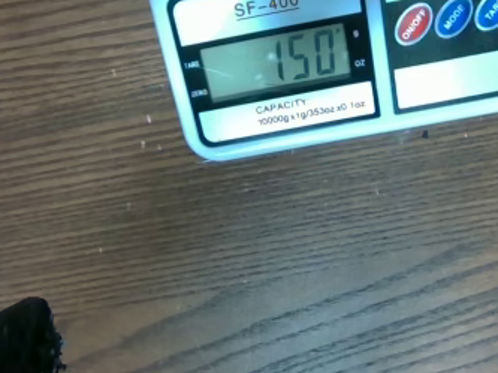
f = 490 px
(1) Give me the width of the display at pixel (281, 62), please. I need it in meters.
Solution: ~0.019 meters
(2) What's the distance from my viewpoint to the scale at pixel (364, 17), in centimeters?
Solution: ~17.1 centimeters
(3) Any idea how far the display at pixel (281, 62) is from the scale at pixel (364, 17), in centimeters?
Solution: ~3.3 centimeters
